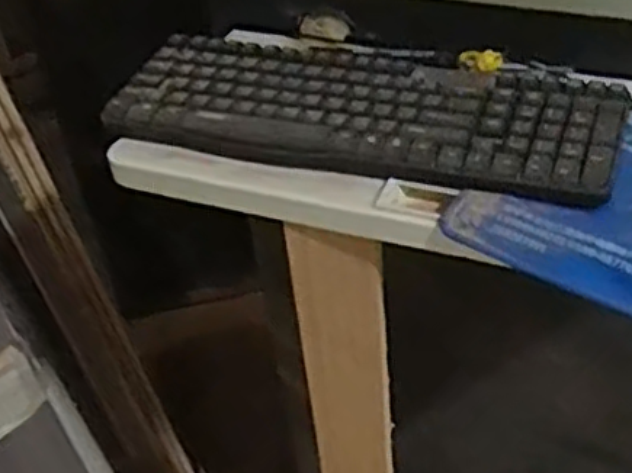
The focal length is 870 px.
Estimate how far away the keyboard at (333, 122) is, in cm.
65.5
